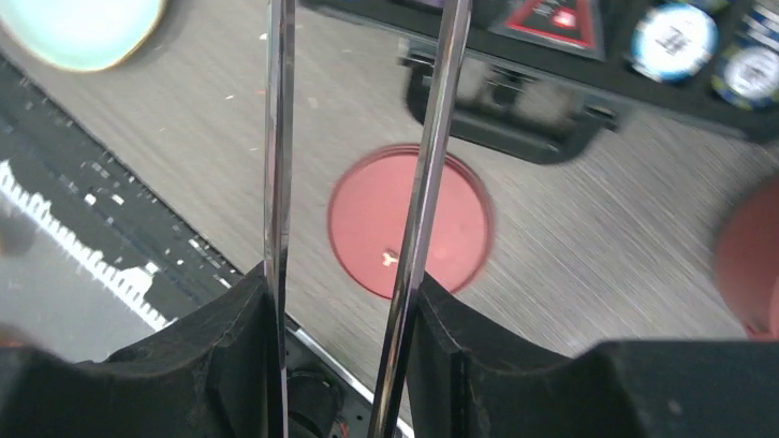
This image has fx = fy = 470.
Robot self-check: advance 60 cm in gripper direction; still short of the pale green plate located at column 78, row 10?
No.
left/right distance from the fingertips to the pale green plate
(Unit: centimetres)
left: 23.7
